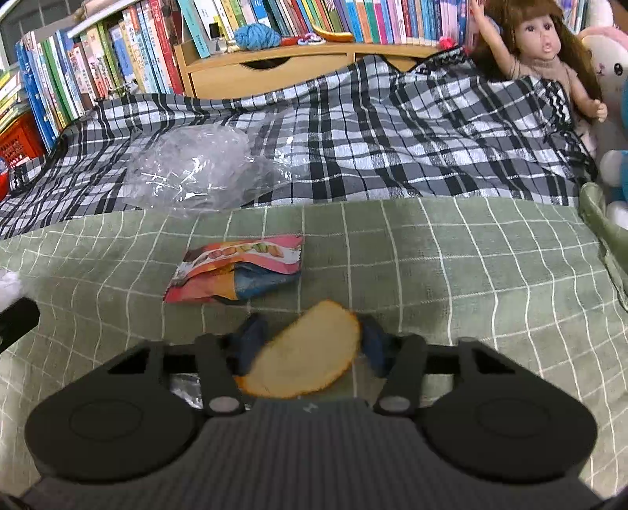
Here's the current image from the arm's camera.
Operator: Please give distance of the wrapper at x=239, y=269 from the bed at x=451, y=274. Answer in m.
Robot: 0.131 meters
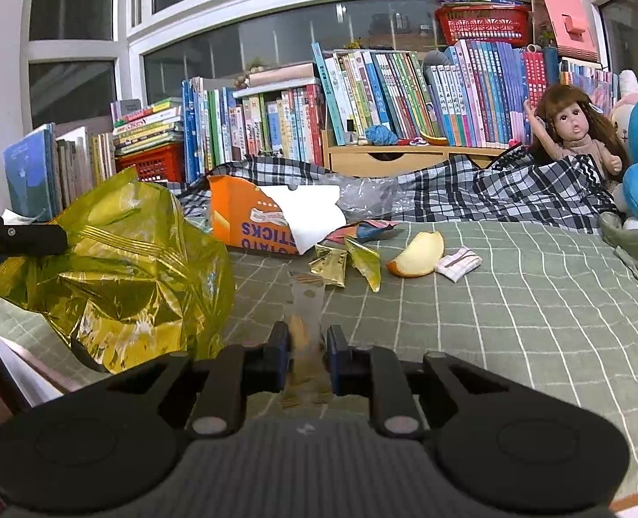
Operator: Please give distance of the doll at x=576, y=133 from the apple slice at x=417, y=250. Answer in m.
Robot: 0.405 meters
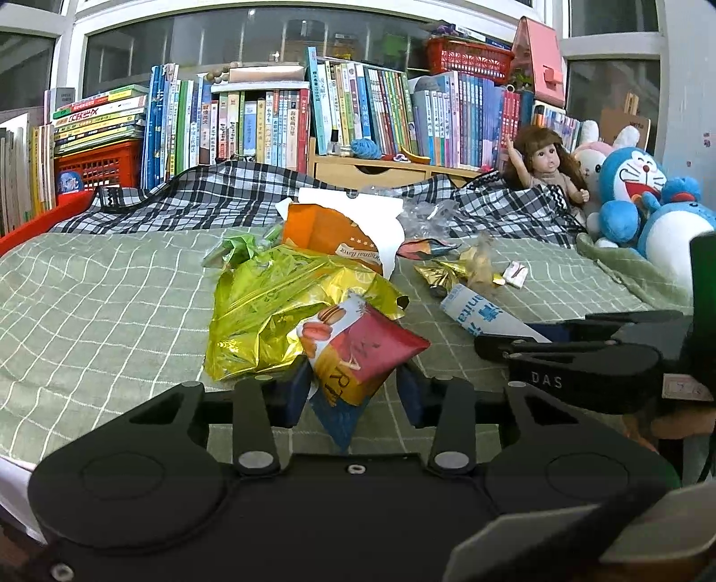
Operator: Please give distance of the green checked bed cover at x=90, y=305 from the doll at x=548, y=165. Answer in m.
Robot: 0.789 meters
